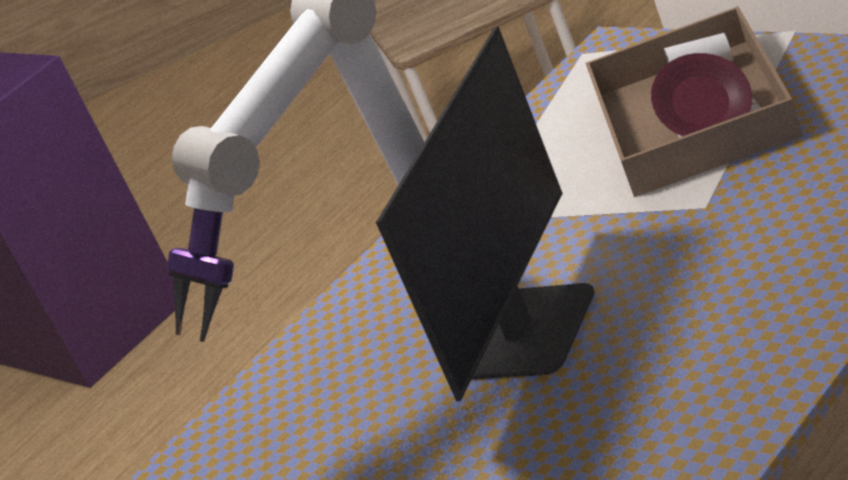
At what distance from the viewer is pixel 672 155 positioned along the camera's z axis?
3078 mm

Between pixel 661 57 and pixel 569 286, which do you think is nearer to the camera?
pixel 569 286

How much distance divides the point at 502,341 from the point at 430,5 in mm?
1807

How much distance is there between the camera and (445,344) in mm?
2631

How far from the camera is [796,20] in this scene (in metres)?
3.643

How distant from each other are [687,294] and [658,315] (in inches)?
2.34

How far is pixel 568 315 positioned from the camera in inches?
113.21

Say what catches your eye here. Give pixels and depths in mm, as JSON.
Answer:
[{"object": "monitor", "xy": [483, 233], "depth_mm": 2769}]

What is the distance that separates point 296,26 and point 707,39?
3.017ft

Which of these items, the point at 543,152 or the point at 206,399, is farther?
the point at 206,399

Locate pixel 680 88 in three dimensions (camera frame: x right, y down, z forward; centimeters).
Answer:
(44.9, -26.5, 321.1)

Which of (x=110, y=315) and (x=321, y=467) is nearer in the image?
(x=321, y=467)

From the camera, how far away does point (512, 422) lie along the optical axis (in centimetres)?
271.6

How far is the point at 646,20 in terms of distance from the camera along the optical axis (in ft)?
16.697

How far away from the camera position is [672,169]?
10.144ft

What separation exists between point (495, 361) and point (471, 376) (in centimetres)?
15.6

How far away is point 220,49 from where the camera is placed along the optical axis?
19.818 feet

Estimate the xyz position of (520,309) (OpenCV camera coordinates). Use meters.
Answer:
(0.151, 0.109, 2.880)
